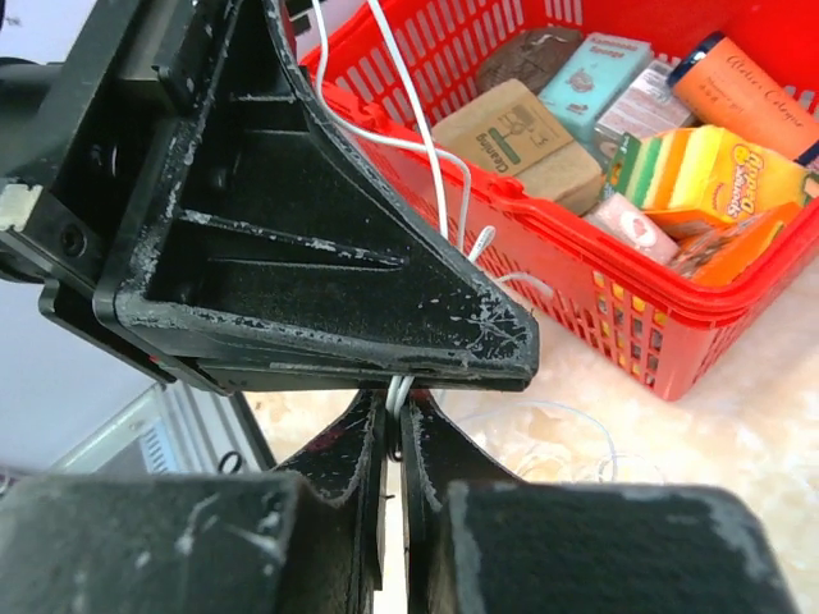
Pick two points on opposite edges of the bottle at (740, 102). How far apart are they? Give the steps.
Physical size ~ 13.6 cm
Edge pixels: (690, 55), (808, 166)
Size in pixels = sqrt((808 - 690)**2 + (166 - 55)**2) = 162 px
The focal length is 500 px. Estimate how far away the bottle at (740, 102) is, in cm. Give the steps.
Distance = focal length * physical size / size in pixels = 500 * 13.6 / 162 = 42.0 cm
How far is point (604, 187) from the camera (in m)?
0.441
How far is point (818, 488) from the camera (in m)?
0.373
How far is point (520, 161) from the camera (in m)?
0.438
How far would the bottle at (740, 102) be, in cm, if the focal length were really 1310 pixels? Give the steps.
Distance = focal length * physical size / size in pixels = 1310 * 13.6 / 162 = 110.0 cm
